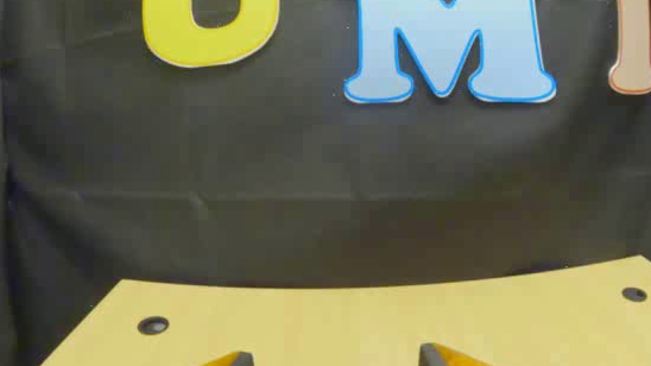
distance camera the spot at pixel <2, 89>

Estimated at 73.5 cm.

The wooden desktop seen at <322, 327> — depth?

It's roughly 61.4 cm from the lens.

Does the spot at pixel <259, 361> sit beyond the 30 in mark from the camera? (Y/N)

N

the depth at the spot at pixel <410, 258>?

Somewhere near 74.6 cm.

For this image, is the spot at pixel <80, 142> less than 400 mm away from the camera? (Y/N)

N

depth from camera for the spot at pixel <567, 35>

The depth is 58.9 cm.

